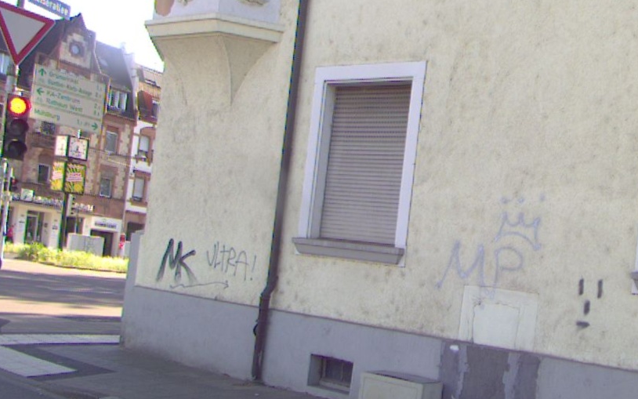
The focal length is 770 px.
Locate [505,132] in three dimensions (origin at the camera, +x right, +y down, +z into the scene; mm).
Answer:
(1823, -635, 7505)

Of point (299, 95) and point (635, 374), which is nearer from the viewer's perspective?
point (635, 374)

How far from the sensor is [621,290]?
6.53 m

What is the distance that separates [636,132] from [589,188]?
631mm

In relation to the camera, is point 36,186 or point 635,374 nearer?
point 635,374

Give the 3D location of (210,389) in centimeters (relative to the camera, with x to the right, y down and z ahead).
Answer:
(-116, 198, 853)

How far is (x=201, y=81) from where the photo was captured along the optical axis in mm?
10422

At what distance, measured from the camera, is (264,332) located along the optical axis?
29.5ft

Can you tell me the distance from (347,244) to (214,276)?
204 centimetres

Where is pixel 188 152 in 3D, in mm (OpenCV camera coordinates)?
(-1641, -559, 10553)

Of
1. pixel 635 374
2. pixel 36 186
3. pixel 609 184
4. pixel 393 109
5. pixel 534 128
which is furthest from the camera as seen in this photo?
pixel 36 186

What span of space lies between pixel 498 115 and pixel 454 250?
4.48 feet

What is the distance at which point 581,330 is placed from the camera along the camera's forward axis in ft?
21.9

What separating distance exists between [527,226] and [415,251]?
1.29 metres

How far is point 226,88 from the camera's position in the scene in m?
10.1

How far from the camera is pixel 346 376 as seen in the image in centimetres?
859

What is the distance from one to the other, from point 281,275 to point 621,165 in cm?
418

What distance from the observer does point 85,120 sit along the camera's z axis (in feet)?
38.8

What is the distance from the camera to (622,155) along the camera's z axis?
6.69 m

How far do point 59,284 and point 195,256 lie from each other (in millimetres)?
15768

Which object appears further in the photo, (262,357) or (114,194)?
(114,194)

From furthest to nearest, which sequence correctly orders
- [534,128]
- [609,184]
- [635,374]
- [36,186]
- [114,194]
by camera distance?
1. [114,194]
2. [36,186]
3. [534,128]
4. [609,184]
5. [635,374]

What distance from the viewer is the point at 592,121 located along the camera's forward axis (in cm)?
692
